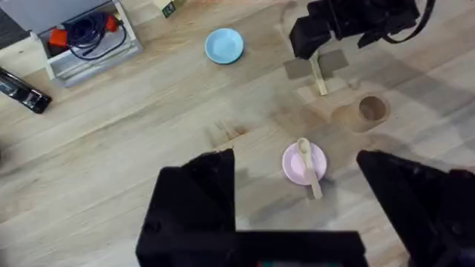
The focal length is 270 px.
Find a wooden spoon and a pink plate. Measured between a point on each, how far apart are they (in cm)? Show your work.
Wooden spoon: at (304, 147), depth ≈ 48.9 cm
Pink plate: at (292, 162), depth ≈ 49.5 cm
Offset in the image plane ≈ 3.4 cm
Depth offset = 49.5 − 48.9 = 0.6 cm
Total distance = √(offset in the image plane² + depth offset²) = √(3.4² + 0.6²) = 3.5 cm
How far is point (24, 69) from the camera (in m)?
0.58
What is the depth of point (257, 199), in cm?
49.1
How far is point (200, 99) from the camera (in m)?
0.54
